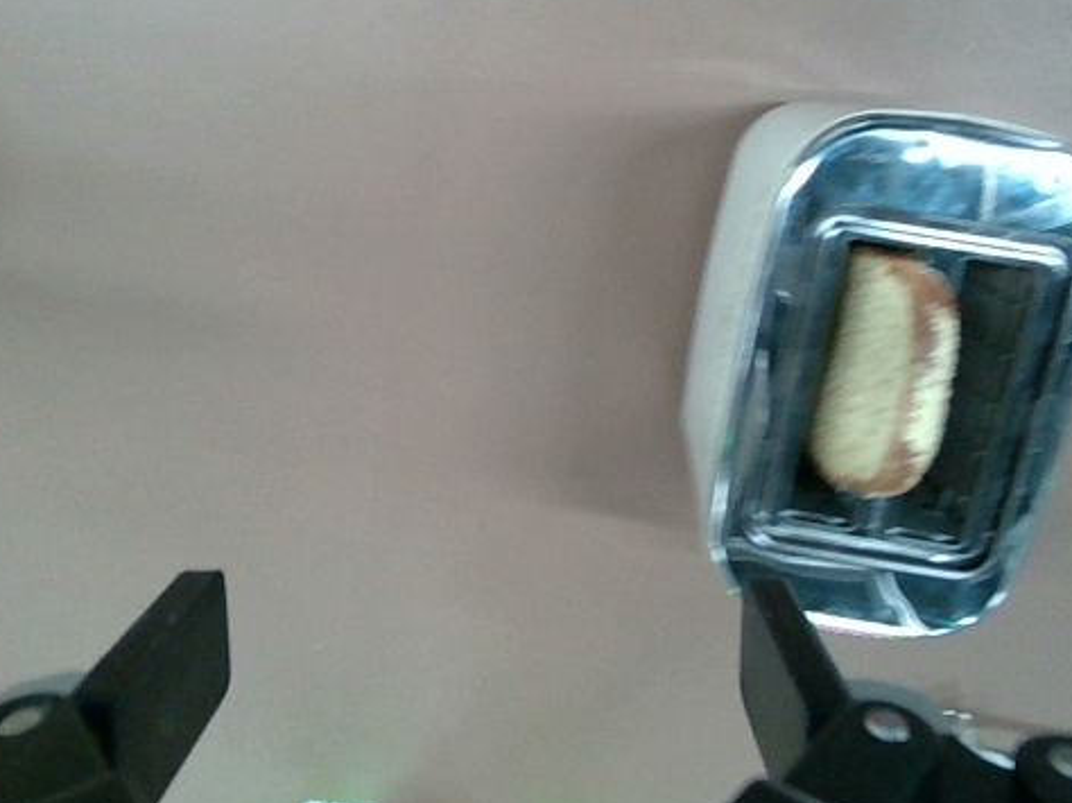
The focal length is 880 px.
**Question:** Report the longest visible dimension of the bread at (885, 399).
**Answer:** 11 cm

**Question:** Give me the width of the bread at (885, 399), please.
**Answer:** 5 cm

